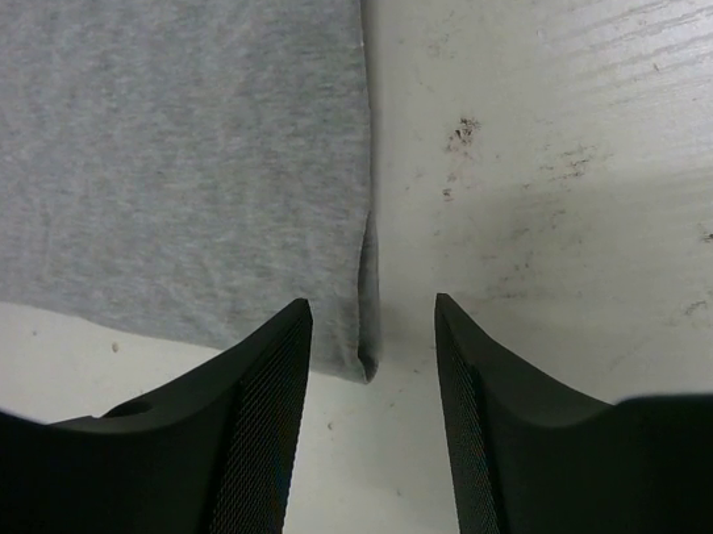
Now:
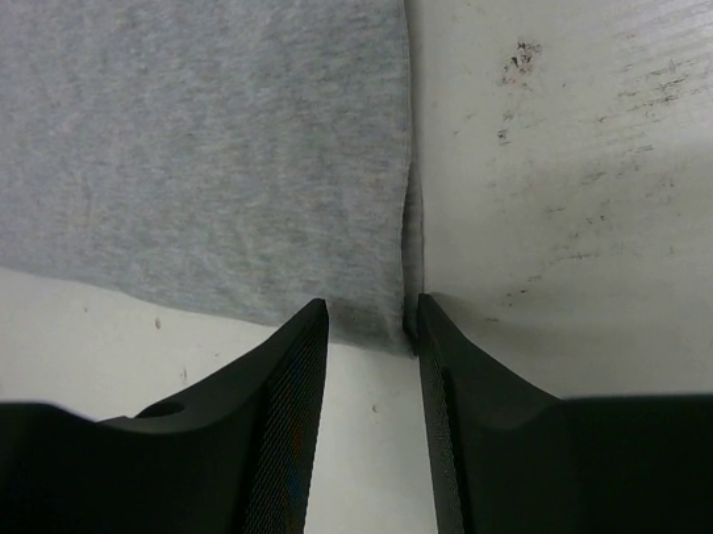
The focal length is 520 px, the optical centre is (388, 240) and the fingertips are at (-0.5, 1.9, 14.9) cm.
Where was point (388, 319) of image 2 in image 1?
[344, 347]
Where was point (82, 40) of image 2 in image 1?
[49, 74]
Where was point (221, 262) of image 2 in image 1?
[188, 292]
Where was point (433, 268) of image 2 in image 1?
[385, 305]
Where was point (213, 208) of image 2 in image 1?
[181, 241]
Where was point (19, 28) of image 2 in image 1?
out of view
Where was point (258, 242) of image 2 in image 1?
[225, 275]
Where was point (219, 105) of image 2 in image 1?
[190, 148]
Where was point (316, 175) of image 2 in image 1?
[282, 218]
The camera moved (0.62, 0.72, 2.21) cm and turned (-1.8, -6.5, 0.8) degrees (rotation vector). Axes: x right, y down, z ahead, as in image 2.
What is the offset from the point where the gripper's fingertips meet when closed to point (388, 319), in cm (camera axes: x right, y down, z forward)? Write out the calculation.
Same point in image 1: (344, 347)
Lens distortion: small
With the camera's turn undone = (344, 347) rotated by (1.8, 6.5, -0.8) degrees = (405, 330)
Shift in x = 405 - 388 = 17 px
Pixels from centre = 405 - 388 = 17 px
Depth = (focal length · move right - pixels from centre · move ahead) / shift = (520 · 0.62 - 17 · 2.21) / 17 = (322.4 - 37.57) / 17 = 284.83 / 17 = 16.8 cm
Right of the camera = (x - centre x) · depth / focal length = (388 - 388) · 16.8 / 520 = 0.0 cm
Down from the camera = (y - centre y) · depth / focal length = (319 - 240) · 16.8 / 520 = 2.6 cm
Offset = (right, down, depth) - fingertips = (0.0, 2.6, 16.8) - (-0.5, 1.9, 14.9) = (0.5, 0.7, 1.9) cm
Would the fingertips close on that exact spot? maybe
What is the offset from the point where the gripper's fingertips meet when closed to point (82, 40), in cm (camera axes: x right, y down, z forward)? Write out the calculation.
Same point in image 1: (49, 74)
Lens distortion: small
With the camera's turn undone = (49, 74) rotated by (1.8, 6.5, -0.8) degrees = (123, 71)
Shift in x = 123 - 82 = 41 px
Pixels from centre = 123 - 388 = -265 px
Depth = (focal length · move right - pixels from centre · move ahead) / shift = (520 · 0.62 - (-265) · 2.21) / 41 = (322.4 - (-585.65)) / 41 = 908.05 / 41 = 22.1 cm
Right of the camera ≈ -13.3 cm
Down from the camera ≈ -8.6 cm
Offset = (right, down, depth) - fingertips = (-13.3, -8.6, 22.1) - (-0.5, 1.9, 14.9) = (-12.8, -10.5, 7.2) cm
Would the fingertips close on that exact spot? no
